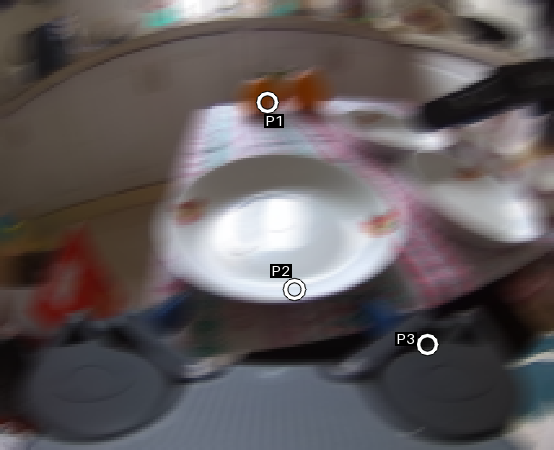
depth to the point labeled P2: 0.159 m
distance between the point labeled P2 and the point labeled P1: 0.424 m
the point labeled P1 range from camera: 0.465 m
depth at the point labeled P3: 0.080 m
